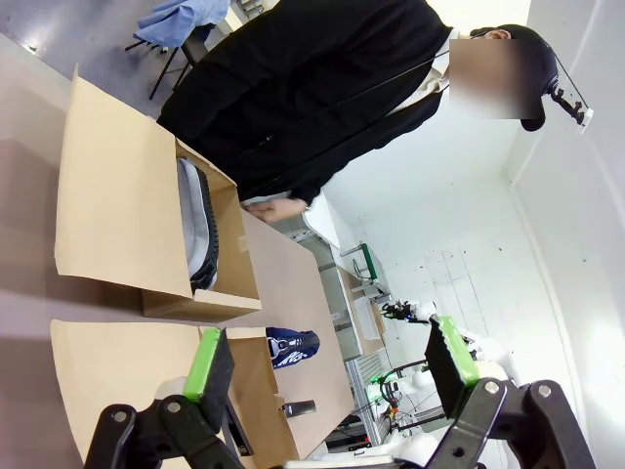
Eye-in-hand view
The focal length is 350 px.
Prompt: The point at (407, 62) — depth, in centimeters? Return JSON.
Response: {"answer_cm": 61.2}

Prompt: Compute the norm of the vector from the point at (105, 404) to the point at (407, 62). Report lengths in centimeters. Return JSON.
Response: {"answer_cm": 70.1}

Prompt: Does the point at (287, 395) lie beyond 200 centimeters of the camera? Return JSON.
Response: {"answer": false}

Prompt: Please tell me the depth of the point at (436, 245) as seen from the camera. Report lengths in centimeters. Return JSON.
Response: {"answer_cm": 362.0}

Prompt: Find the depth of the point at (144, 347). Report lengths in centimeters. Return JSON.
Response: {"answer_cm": 29.1}

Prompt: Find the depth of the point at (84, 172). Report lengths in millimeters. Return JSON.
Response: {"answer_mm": 282}

